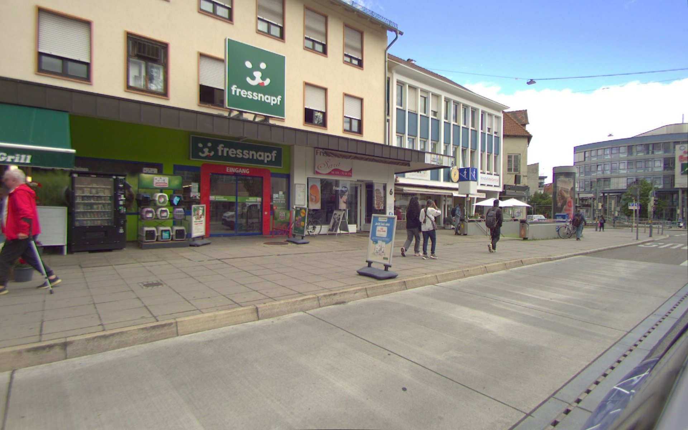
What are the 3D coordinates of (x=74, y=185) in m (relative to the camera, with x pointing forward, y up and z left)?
(8.52, 0.59, 6.35)

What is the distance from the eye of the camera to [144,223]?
1093 centimetres

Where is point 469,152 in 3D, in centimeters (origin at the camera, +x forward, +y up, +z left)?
(2738, 432, -1000)

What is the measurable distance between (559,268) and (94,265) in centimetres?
1086

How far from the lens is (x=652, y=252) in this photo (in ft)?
44.9

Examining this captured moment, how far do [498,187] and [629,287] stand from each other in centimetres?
2402

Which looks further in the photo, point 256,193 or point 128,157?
point 256,193

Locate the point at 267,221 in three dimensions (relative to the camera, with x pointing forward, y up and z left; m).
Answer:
(13.49, -0.39, 2.73)

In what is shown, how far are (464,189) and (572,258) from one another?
376 inches

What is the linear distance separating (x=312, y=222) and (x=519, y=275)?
7.70 metres

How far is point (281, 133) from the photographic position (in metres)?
11.5

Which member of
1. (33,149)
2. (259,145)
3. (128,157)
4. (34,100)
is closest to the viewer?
(33,149)

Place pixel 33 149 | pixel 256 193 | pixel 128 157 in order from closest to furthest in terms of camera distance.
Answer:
pixel 33 149, pixel 128 157, pixel 256 193

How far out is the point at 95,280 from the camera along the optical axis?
591 centimetres

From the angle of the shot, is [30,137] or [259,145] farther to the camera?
[259,145]

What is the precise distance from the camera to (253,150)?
42.5 ft

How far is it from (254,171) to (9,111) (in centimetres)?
699

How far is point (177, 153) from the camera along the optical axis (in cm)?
1147

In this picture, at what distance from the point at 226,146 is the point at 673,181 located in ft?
309

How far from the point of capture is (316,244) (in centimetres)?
1153

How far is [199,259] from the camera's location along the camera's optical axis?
800 centimetres

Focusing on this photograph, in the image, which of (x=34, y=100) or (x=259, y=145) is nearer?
(x=34, y=100)

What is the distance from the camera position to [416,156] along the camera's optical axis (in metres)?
15.7
